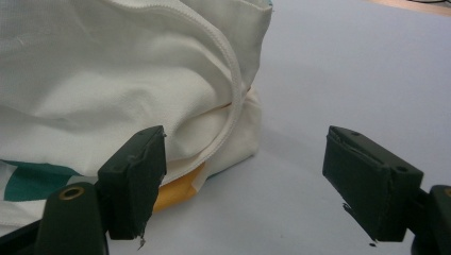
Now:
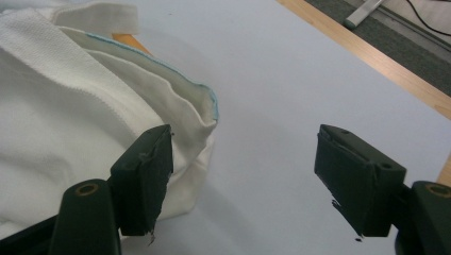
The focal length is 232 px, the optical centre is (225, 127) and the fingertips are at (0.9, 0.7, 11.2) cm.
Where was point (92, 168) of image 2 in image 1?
[172, 93]
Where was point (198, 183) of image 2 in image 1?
[256, 122]
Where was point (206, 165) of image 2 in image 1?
[260, 104]
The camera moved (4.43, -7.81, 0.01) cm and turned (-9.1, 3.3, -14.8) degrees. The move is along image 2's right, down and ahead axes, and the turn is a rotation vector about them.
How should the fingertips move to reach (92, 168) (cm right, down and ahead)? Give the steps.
Same point in image 1: (172, 93)
Lens distortion: small
Corrected for the turn = (172, 93) rotated by (9.1, -3.3, 14.8) degrees = (171, 39)
Parallax in y = 39 − 168 = -129 px
Pixels from centre = 39 − 127 = -88 px
Depth = (focal length × move down − pixels from centre × move ahead) ÷ parallax = (232 × (-7.81) − (-88) × 0.01) ÷ (-129) = (-1811.92 − (-0.88)) ÷ (-129) = -1811.04 ÷ (-129) = 14.0 cm
Right of the camera = (x − centre x) × depth ÷ focal length = (92 − 225) × 14.0 ÷ 232 = -8.0 cm
Down from the camera = (y − centre y) × depth ÷ focal length = (168 − 127) × 14.0 ÷ 232 = 2.5 cm
Offset = (right, down, depth) − fingertips = (-8.0, 2.5, 14.0) − (0.9, 0.7, 11.2) = (-8.9, 1.8, 2.8) cm
Between the fingers? no
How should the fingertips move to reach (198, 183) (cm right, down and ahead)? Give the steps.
Same point in image 1: (256, 122)
Lens distortion: small
Corrected for the turn = (256, 122) rotated by (9.1, -3.3, 14.8) degrees = (248, 92)
Parallax in y = 92 − 183 = -91 px
Pixels from centre = 92 − 127 = -35 px
Depth = (focal length × move down − pixels from centre × move ahead) ÷ parallax = (232 × (-7.81) − (-35) × 0.01) ÷ (-91) = (-1811.92 − (-0.35)) ÷ (-91) = -1811.57 ÷ (-91) = 19.9 cm
Right of the camera = (x − centre x) × depth ÷ focal length = (198 − 225) × 19.9 ÷ 232 = -2.3 cm
Down from the camera = (y − centre y) × depth ÷ focal length = (183 − 127) × 19.9 ÷ 232 = 4.8 cm
Offset = (right, down, depth) − fingertips = (-2.3, 4.8, 19.9) − (0.9, 0.7, 11.2) = (-3.2, 4.1, 8.7) cm
Between the fingers? no
